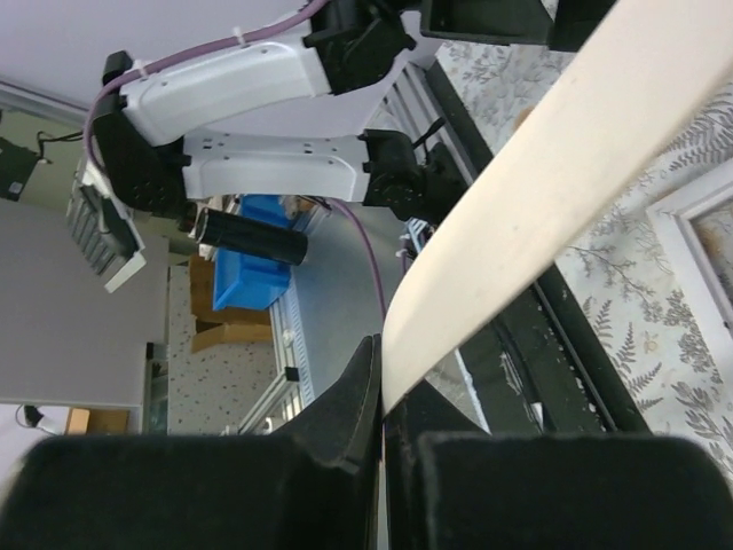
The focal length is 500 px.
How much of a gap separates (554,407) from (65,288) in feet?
8.027

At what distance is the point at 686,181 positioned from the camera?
40.7 cm

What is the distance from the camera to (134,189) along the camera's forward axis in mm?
498

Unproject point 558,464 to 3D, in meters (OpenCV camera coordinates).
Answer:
(0.012, 0.012, 0.031)

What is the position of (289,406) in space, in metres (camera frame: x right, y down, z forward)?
(-0.147, 0.251, 0.949)

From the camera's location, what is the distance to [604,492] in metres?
0.030

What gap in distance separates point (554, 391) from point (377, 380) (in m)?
0.421

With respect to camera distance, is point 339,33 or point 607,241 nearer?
point 339,33

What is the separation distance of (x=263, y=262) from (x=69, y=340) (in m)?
1.643

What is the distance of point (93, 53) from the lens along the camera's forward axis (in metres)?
0.706

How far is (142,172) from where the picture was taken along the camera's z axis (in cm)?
48.4

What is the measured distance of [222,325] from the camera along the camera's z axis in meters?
2.431

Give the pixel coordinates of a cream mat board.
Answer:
[584,172]

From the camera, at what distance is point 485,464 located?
0.102 feet

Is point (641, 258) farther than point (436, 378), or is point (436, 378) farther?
point (436, 378)

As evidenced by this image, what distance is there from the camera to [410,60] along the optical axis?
824 millimetres

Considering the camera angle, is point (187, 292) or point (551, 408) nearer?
point (551, 408)

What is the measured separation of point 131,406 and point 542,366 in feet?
7.041
